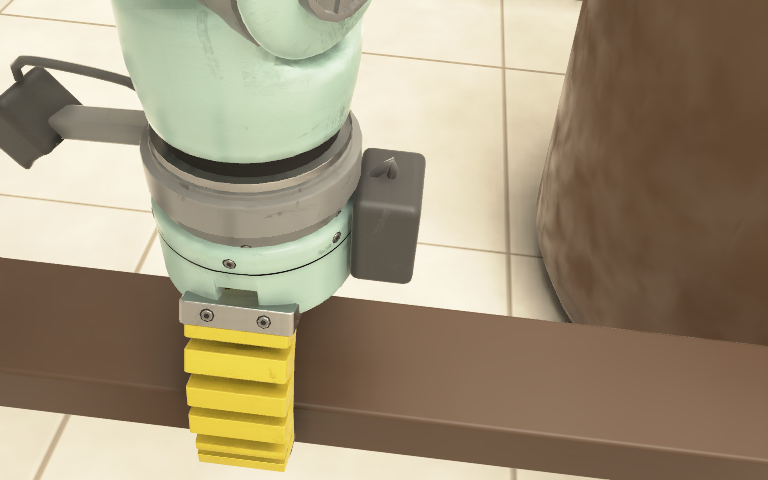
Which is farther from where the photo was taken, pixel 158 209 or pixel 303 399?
pixel 303 399

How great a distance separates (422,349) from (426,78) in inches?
21.18

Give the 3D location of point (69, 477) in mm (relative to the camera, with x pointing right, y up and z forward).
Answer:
(-197, -149, 442)

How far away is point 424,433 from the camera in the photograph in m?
0.285

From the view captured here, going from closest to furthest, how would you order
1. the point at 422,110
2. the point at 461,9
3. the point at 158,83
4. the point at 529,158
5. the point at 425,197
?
the point at 158,83
the point at 425,197
the point at 529,158
the point at 422,110
the point at 461,9

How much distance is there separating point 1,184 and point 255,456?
0.483 metres

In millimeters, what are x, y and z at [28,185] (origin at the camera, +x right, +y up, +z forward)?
(-317, 49, 629)

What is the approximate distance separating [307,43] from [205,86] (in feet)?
0.090

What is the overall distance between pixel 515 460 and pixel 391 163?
0.144 m

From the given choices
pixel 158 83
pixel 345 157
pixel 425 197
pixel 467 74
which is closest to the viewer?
pixel 158 83

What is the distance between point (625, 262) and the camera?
1.478ft

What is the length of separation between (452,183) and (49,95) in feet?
1.511

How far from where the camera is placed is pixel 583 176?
18.80 inches

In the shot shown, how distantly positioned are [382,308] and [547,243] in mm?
276

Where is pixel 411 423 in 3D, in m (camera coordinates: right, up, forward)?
(0.011, -0.073, 0.281)

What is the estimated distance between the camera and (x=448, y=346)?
1.002 ft

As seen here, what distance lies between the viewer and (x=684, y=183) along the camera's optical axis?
0.384 m

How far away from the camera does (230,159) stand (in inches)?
7.57

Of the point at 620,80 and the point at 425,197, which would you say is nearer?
the point at 620,80

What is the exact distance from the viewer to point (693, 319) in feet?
1.374

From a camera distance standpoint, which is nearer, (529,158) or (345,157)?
(345,157)

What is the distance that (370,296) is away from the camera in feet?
1.839

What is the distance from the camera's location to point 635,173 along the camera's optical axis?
1.370 ft
